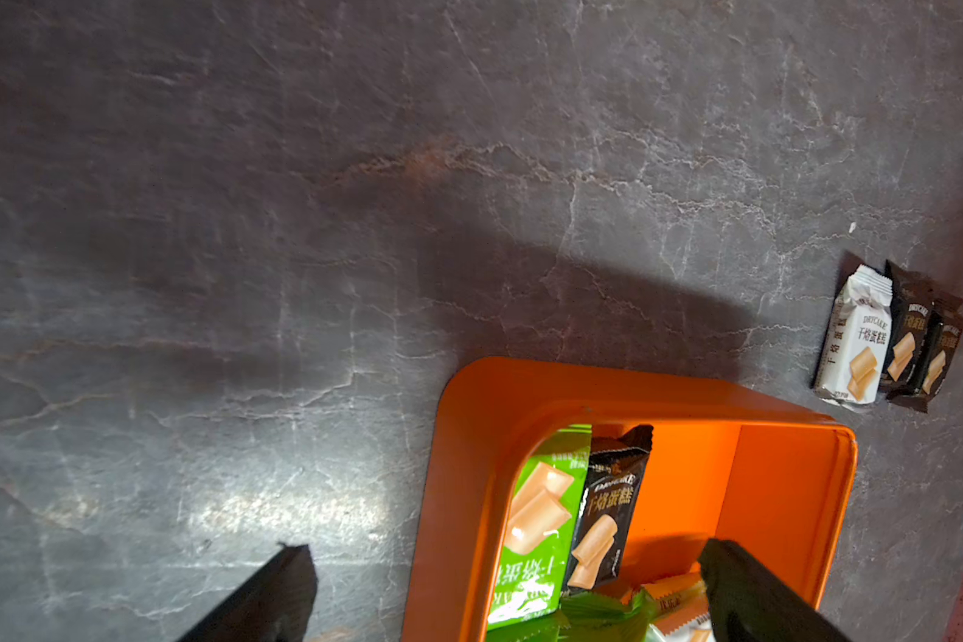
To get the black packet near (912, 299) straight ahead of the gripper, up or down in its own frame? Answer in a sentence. It's down in the gripper's frame.
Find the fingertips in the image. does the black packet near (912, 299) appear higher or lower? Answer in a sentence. The black packet near (912, 299) is higher in the image.
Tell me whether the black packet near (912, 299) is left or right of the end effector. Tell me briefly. Easy: right.
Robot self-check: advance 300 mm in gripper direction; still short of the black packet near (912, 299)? no
